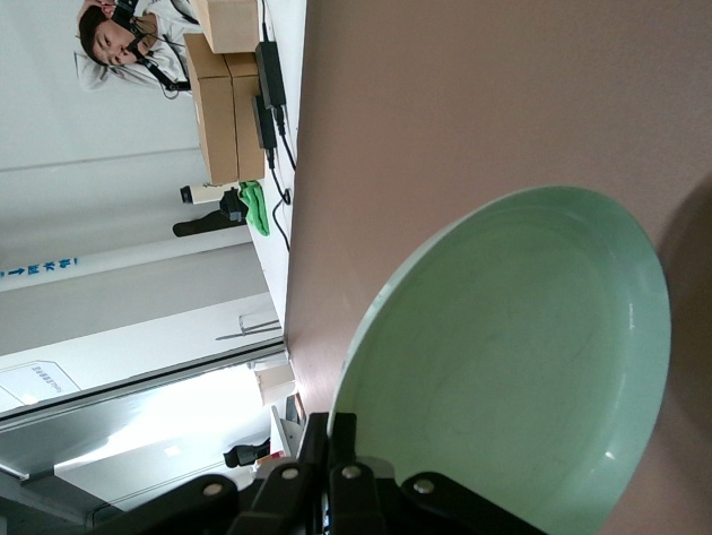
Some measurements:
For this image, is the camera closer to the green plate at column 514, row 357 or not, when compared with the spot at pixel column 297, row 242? yes
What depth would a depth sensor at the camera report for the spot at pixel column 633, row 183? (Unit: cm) about 20.9 cm
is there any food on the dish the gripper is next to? no, it's empty.
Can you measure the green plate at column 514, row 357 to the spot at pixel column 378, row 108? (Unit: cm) about 32.6 cm
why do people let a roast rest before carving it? resting helps the meat hold on to its juices when it's cut.
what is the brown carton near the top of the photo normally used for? it's normally used for packing, storing or shipping things.
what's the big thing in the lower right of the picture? a pale green plate
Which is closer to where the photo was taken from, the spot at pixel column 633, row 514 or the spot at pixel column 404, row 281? the spot at pixel column 404, row 281
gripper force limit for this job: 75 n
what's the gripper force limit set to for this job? the gripper force limit is 75 n.
